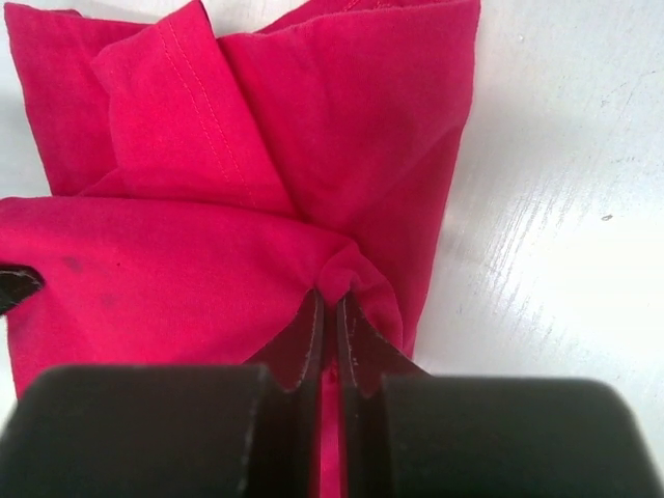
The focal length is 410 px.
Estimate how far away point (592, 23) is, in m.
0.144
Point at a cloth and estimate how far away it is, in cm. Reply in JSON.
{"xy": [233, 173], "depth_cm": 16.5}
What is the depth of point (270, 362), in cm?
8.1
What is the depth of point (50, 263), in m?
0.176
